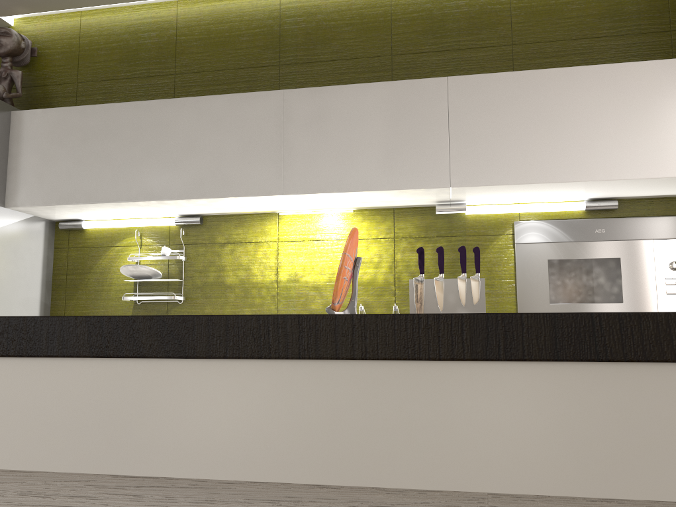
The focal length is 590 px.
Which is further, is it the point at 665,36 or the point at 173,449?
the point at 665,36

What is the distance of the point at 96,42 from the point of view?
2.93m

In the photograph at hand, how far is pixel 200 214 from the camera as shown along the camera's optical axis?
106 inches

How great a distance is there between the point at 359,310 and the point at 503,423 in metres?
1.75

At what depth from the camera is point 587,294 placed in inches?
92.3

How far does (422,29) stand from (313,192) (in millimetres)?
964

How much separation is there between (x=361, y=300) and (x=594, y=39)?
4.85 ft

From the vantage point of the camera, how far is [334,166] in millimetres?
2268

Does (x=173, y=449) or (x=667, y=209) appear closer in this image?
(x=173, y=449)

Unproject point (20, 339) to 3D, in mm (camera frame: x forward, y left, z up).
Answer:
(763, 412, -112)

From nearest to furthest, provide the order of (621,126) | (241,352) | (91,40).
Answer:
(241,352), (621,126), (91,40)

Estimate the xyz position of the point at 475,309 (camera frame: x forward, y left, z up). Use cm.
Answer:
(228, -54, -22)

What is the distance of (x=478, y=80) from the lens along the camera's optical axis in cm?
221

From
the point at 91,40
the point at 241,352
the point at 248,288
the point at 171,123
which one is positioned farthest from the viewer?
the point at 91,40

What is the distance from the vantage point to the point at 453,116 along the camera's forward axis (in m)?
2.21

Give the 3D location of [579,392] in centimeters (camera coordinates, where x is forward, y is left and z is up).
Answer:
(64, -26, -15)

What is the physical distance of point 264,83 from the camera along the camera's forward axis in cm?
273

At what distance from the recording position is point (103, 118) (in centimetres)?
248

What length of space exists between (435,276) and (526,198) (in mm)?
484

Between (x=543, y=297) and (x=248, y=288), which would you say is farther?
(x=248, y=288)

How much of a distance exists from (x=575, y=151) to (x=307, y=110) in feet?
3.33

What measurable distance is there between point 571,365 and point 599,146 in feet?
5.52

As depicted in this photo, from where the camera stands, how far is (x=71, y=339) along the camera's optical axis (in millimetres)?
751
